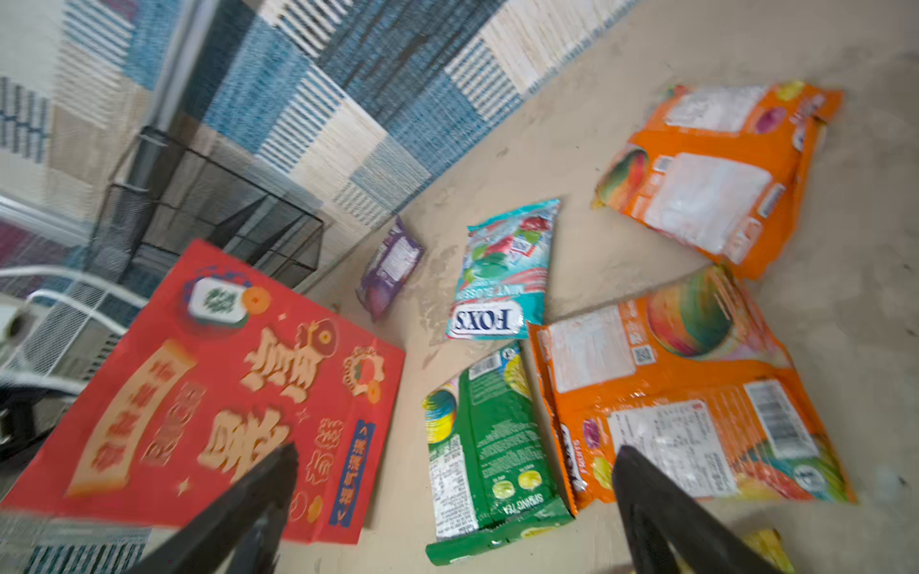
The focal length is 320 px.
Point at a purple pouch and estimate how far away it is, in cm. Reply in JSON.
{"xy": [397, 256], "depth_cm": 52.9}
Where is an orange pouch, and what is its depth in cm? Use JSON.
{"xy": [706, 176], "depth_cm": 23.7}
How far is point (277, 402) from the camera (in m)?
0.313
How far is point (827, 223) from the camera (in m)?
0.209
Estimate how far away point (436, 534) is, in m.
0.310
